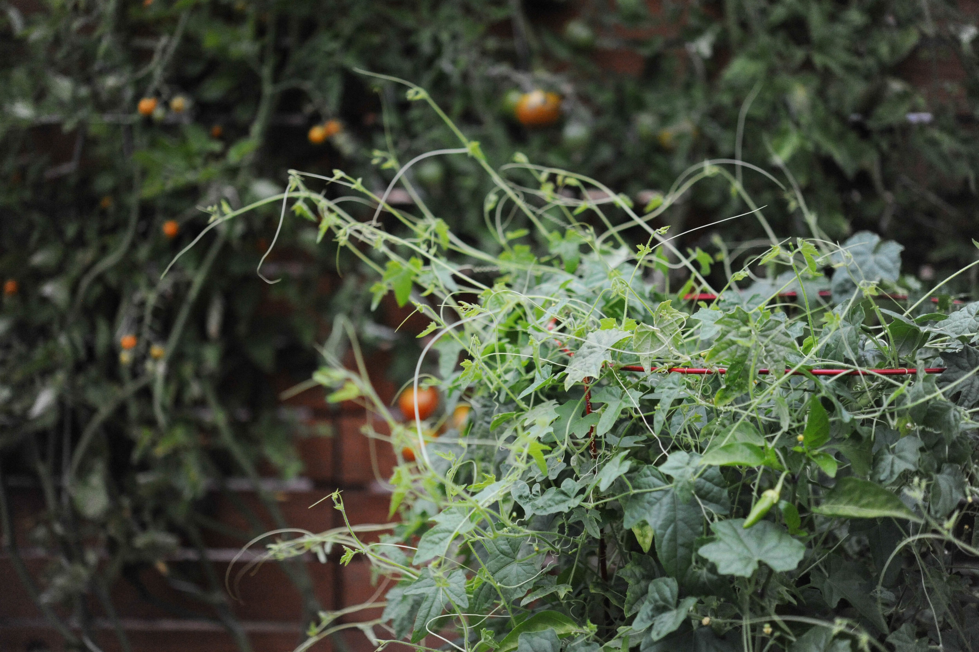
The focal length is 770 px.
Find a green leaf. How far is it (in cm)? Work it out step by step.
Location: (664, 519)
Endpoints: (638, 472), (689, 565)
Apparent size = √((689 − 638)² + (565 − 472)²) = 106 px
Actual size ≈ 7.8 cm
Distance from the camera = focal length × actual size / apparent size = 770 × 7.8 / 106 = 56.7 cm
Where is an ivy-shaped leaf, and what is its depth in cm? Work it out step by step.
Location: (752, 547)
Endpoints: (701, 546), (805, 550)
Apparent size = √((805 − 701)² + (550 − 546)²) = 104 px
Actual size ≈ 7.2 cm
Distance from the camera = focal length × actual size / apparent size = 770 × 7.2 / 104 = 53.3 cm
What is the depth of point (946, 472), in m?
0.562
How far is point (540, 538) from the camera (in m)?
0.646
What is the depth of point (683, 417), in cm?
62.0
